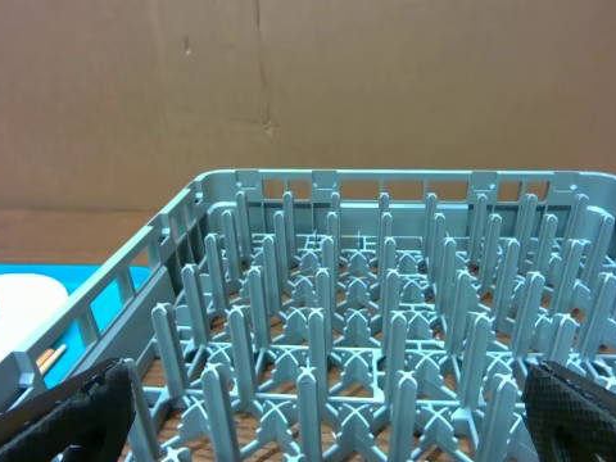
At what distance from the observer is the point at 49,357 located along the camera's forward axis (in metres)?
0.370

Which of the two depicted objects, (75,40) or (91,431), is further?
(75,40)

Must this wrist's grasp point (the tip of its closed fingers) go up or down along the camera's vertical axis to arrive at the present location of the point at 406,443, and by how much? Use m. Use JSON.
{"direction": "down", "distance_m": 0.092}

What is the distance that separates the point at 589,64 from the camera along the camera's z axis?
1.663ft

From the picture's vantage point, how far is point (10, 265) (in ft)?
1.756

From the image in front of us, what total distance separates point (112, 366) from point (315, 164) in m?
0.538

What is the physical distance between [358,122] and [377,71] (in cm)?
7.2

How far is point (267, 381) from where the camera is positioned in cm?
33.6

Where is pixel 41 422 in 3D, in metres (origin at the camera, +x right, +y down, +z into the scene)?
(-0.043, 0.031, 0.069)

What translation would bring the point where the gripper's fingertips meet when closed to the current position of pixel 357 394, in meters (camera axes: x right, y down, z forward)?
(0.033, 0.088, 0.215)

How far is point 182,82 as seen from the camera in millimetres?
584

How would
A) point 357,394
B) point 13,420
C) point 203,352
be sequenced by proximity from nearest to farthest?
point 13,420, point 357,394, point 203,352

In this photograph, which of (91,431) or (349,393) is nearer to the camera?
(91,431)

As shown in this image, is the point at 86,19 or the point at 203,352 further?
the point at 86,19

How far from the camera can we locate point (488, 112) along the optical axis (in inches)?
21.59

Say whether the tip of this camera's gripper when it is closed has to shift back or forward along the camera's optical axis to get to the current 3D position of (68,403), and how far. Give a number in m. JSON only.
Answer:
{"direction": "back", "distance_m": 0.020}

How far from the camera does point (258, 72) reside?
0.565 m

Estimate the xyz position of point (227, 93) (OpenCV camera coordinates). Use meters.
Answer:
(-0.110, -0.191, 0.582)

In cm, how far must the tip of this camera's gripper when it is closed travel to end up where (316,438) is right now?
17.1

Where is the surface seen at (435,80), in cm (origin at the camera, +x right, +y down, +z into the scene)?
(16.9, -19.9, 53.9)

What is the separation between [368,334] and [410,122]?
329 mm

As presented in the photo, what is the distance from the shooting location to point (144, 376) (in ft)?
1.143

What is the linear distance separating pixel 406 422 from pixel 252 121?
1.528ft

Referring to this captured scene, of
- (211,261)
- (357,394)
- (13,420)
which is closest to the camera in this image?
(13,420)

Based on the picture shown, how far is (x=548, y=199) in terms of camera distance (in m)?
0.457

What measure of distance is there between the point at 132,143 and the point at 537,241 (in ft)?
1.874

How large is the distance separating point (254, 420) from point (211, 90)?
0.444 metres
